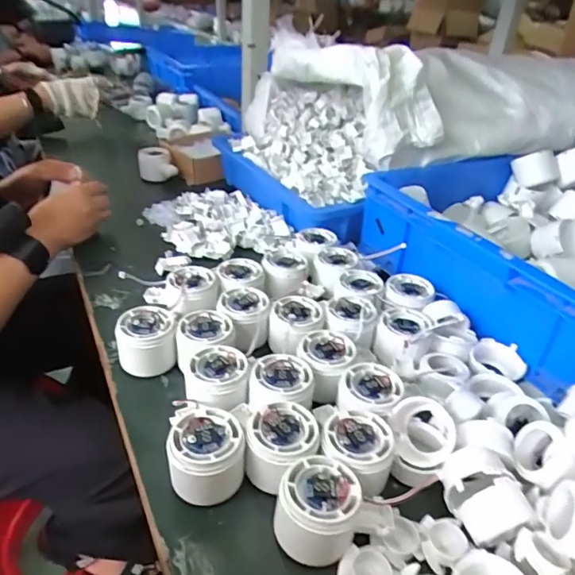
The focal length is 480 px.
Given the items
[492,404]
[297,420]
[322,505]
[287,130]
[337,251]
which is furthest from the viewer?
[287,130]

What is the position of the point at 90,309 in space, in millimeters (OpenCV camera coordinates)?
(-232, 26, 561)

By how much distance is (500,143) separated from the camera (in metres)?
0.731

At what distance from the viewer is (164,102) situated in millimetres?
1343

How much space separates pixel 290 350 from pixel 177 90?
3.916ft

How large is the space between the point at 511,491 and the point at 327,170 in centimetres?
58.6

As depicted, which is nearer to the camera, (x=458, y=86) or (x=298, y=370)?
(x=298, y=370)

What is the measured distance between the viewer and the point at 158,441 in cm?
43.3

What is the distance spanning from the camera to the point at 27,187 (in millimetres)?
714

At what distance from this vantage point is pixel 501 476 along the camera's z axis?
13.80 inches

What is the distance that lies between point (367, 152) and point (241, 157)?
244 mm

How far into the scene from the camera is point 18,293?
600mm

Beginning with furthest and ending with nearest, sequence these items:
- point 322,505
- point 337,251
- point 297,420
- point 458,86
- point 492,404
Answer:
point 458,86 > point 337,251 > point 492,404 > point 297,420 > point 322,505

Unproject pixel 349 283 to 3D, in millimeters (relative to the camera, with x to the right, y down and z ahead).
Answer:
(73, -4, 569)

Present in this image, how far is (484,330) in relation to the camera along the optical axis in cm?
54.5

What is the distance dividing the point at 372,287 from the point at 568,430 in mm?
250

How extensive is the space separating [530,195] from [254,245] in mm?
441

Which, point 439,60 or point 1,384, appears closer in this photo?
point 1,384

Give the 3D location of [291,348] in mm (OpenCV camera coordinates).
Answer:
(4, 61, 477)

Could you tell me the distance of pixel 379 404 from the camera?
1.349 ft

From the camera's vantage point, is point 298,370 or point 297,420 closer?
point 297,420

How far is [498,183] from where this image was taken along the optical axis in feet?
2.525

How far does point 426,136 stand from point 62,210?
0.507 metres
